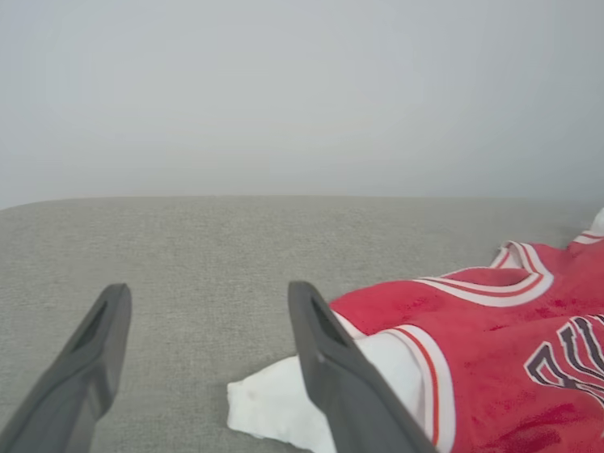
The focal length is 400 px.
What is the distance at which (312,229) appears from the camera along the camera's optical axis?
0.412m

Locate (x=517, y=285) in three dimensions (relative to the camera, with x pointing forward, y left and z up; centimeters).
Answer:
(35.0, -16.6, -4.6)

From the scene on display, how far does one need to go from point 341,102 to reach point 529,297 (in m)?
0.309

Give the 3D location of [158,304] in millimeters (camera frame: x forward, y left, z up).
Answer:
(306, 115, -64)

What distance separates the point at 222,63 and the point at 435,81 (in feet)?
0.898

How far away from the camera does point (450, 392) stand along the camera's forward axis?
24.5cm

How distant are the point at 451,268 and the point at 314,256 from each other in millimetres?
121

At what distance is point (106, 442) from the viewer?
0.223 m

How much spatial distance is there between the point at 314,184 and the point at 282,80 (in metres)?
0.170

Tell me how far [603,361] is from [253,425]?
0.211 meters

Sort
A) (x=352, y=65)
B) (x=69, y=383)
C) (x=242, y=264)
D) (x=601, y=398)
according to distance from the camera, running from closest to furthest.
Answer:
(x=69, y=383) → (x=601, y=398) → (x=242, y=264) → (x=352, y=65)

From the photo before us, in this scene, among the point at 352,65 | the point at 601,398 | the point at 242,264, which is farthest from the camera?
the point at 352,65

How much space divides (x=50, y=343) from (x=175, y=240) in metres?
0.143

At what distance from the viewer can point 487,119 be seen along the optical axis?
615 millimetres

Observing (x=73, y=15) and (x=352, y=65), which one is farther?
(x=352, y=65)

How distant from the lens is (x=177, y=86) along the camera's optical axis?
1.486 feet

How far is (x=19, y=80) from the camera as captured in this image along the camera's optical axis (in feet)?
1.305

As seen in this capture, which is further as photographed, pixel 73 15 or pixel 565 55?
pixel 565 55

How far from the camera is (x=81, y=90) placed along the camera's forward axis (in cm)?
42.3

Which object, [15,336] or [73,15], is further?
[73,15]

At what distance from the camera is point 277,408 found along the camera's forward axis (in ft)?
0.749

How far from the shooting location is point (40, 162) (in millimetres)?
467

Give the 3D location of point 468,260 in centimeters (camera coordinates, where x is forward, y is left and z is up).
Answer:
(40.5, -15.0, -3.1)
